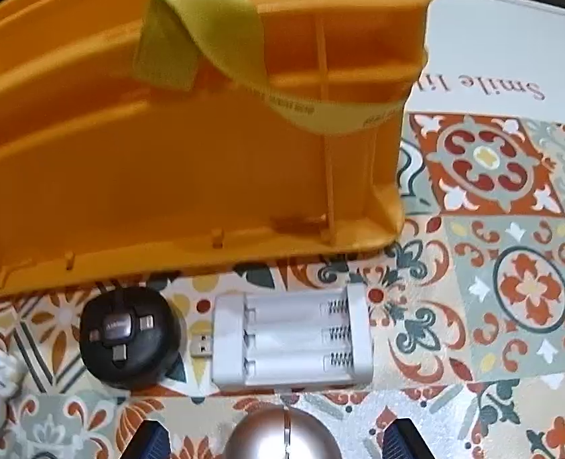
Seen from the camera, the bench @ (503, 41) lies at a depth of 36.3 centimeters.
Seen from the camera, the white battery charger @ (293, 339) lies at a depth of 19.4 centimeters.
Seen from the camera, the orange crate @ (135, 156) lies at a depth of 16.4 centimeters.
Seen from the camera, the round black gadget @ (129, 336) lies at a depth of 18.4 centimeters.
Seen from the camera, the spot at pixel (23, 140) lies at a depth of 14.1 centimeters.
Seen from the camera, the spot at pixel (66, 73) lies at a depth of 11.9 centimeters.
